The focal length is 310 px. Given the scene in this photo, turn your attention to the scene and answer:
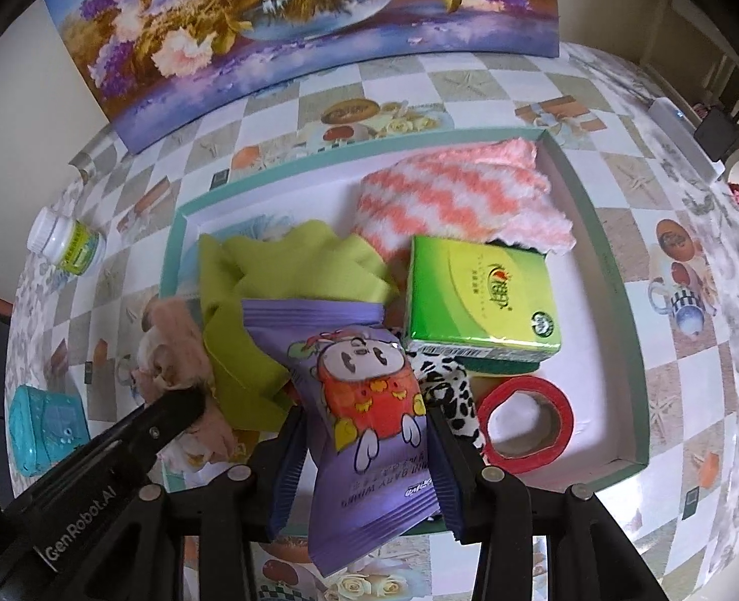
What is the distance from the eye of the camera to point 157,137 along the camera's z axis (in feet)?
1.02

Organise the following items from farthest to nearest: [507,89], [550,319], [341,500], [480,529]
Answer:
[507,89] > [550,319] > [341,500] > [480,529]

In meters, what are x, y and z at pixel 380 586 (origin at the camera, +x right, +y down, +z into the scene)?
(0.008, 0.174, 0.130)

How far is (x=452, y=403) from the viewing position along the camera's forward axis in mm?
119

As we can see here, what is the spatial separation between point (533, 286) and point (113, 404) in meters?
0.33

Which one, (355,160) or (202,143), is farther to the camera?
(202,143)

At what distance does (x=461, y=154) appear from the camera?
0.18 meters

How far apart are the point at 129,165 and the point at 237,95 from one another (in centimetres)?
19.3

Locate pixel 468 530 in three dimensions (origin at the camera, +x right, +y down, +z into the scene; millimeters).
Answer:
(25, 55, 57)

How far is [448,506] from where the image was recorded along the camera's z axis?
0.07 meters

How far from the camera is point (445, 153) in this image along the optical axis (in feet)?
0.57

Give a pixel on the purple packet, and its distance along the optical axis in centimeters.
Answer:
(361,406), 9.2 centimeters

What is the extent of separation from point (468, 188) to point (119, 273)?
12.93 inches

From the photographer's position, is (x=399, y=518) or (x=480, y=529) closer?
(x=480, y=529)

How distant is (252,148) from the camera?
0.841ft

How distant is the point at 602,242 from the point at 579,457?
5.06 inches

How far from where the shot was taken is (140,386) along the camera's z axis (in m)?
0.12

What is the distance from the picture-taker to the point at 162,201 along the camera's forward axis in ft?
0.87
